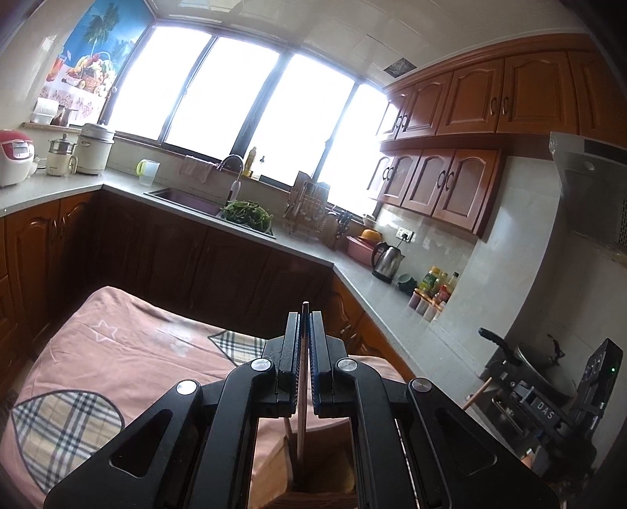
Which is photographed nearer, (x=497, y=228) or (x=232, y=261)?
(x=497, y=228)

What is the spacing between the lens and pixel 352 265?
5.030ft

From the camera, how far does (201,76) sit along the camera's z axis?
1479 millimetres

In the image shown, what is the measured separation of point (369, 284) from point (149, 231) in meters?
1.224

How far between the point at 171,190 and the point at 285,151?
94.6 centimetres

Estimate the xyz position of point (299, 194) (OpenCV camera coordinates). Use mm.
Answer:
(-17, -423, 1604)

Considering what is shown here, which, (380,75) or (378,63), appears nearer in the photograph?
(378,63)

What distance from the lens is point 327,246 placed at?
176.8 cm

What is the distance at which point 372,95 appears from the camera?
1803 millimetres

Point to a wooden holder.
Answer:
(314, 482)

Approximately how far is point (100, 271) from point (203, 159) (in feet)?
3.728

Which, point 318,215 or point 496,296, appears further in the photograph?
point 318,215

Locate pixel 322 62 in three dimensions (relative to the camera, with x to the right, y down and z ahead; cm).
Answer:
(17.7, -167.9, 158.0)

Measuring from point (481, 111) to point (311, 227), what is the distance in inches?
51.75

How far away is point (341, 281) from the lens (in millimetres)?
1221

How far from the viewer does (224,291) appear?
1310 mm

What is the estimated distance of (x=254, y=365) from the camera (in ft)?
0.257

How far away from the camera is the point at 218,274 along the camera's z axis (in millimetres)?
1272

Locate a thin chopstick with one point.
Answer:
(301, 427)
